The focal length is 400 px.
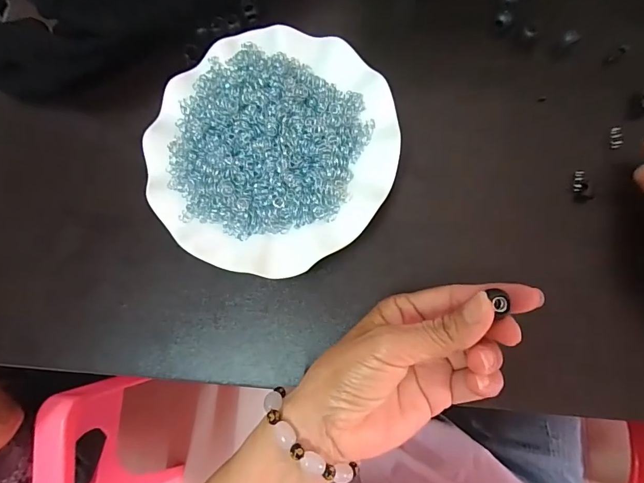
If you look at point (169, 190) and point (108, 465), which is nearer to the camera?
point (169, 190)

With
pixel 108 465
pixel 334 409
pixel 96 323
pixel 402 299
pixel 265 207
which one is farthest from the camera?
pixel 108 465

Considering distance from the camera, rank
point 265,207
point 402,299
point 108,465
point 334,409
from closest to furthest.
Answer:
point 334,409
point 402,299
point 265,207
point 108,465

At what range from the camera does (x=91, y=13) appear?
1.066ft

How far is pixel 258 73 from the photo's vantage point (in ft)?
0.963

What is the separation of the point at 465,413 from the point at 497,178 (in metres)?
0.268

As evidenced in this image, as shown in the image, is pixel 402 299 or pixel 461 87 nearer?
pixel 402 299

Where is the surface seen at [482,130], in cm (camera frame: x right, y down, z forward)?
(11.9, -8.2, 29.5)

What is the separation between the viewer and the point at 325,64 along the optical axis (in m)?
0.306

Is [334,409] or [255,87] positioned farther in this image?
[255,87]

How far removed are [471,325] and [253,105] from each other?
206mm

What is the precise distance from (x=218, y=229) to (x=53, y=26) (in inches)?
8.51

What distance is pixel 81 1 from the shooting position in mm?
323

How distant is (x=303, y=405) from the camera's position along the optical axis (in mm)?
219

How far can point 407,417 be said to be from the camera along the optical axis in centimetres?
22.3

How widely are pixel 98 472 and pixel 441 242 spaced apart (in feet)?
2.490

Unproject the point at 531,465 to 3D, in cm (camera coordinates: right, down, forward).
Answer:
(20.1, 21.5, 37.9)

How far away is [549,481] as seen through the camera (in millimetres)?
373

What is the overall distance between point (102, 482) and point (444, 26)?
34.32 inches

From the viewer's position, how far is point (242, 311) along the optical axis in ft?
0.941

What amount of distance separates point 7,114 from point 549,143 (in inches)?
17.43

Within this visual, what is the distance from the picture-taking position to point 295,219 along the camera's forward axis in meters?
0.283

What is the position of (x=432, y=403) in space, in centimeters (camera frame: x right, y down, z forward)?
(6.4, 9.4, 23.0)
